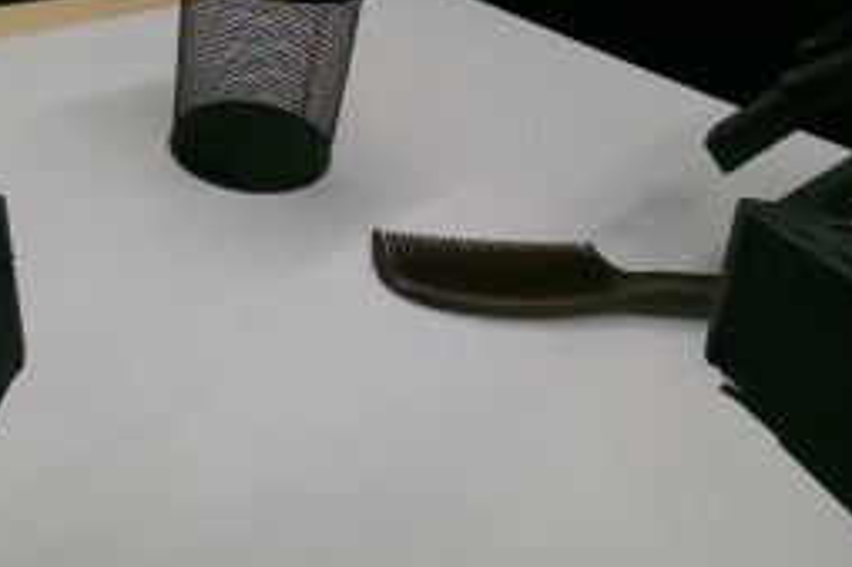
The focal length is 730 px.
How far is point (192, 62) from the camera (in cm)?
32.6
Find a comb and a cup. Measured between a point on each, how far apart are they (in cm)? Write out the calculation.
Comb: pixel (474, 276), depth ≈ 31.5 cm
Cup: pixel (273, 149), depth ≈ 33.8 cm
Gap in the image plane ≈ 10.5 cm
Depth gap = 33.8 − 31.5 = 2.3 cm
Straight-line distance = √(gap in the image plane² + depth gap²) = √(10.5² + 2.3²) = 10.7 cm
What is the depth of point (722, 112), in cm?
54.5
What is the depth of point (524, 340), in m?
0.294
